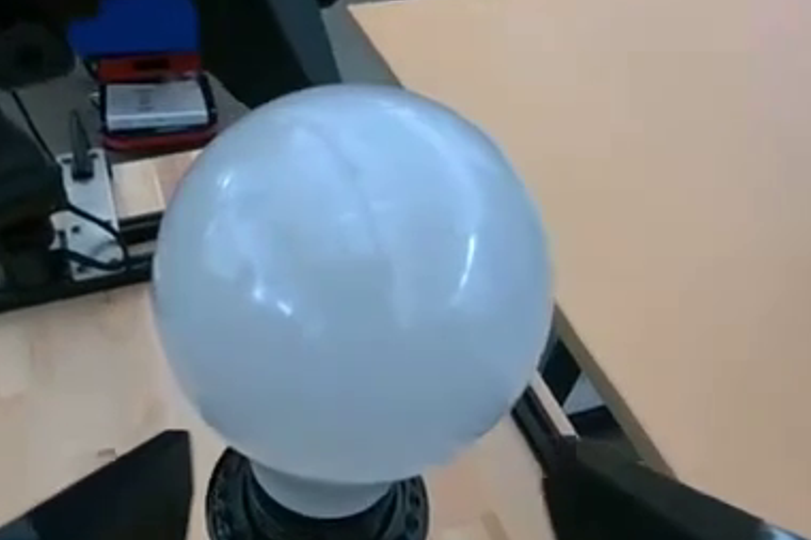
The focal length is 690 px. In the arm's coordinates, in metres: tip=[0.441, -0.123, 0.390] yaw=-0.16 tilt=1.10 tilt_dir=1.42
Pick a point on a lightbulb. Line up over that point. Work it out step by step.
Lightbulb: at (353, 280)
Spot straight below the gripper: (373, 454)
Offset right in the picture ~ -0.004 m
Offset up in the picture ~ 0.002 m
Picture right, in the arm's axes = (cos(yaw), sin(yaw)) = (cos(-0.16), sin(-0.16)) = (0.987, -0.159)
Picture up, in the arm's axes = (-sin(yaw), cos(yaw)) = (0.159, 0.987)
Move = offset right * picture right + offset up * picture up = -0.004 * (0.987, -0.159) + 0.002 * (0.159, 0.987) = (-0.004, 0.003) m
New position = tip + move = (0.441, -0.123) + (-0.004, 0.003) = (0.437, -0.120) m
Length of the move = sqrt((-0.004)**2 + 0.003**2) = 0.005 m
Lined up before the move (within 0.02 m)? 0.005 < 0.02, so yes
